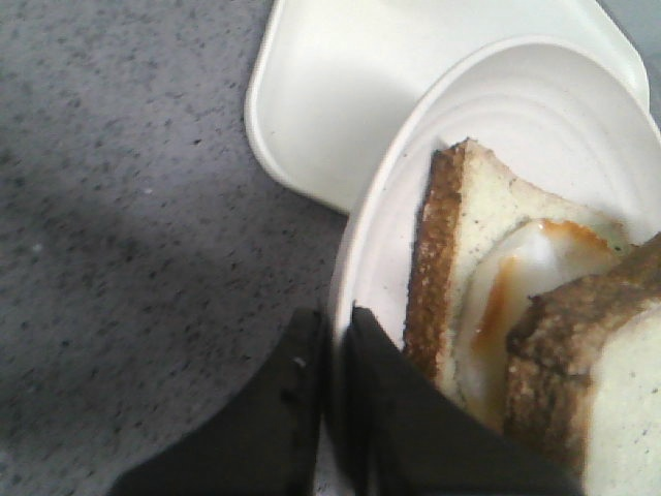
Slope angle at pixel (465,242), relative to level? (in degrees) 11
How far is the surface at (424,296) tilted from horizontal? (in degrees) 86
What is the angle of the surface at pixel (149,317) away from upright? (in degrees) 90
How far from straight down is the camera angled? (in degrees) 38
